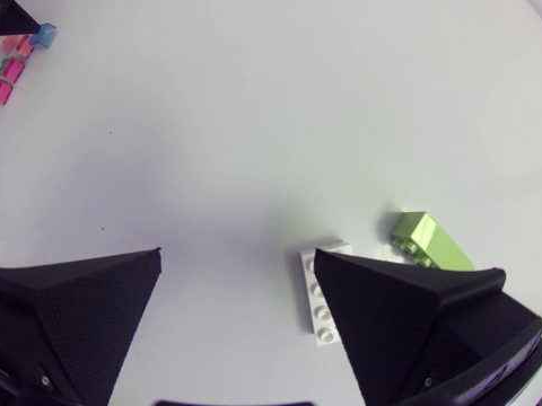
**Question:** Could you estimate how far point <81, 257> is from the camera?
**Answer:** That's 17.6 cm.

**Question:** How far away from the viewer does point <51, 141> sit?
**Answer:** Somewhere near 18.4 cm.

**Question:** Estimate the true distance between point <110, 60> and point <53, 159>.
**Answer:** ~11.4 cm

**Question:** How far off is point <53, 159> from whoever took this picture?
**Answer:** 18.2 cm.

